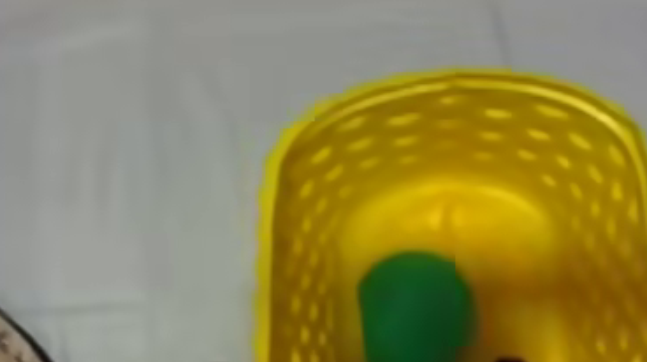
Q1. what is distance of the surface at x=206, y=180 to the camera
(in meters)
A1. Approx. 0.432 m.

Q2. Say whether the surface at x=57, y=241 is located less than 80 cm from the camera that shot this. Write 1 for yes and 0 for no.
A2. 1

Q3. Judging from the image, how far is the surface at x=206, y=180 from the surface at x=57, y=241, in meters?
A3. Approx. 0.112 m.

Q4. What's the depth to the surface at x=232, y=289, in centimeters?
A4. Approx. 40.6 cm.

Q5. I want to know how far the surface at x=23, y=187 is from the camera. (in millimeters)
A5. Approx. 453 mm.

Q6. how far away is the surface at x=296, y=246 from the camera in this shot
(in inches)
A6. Approx. 13.4 in.

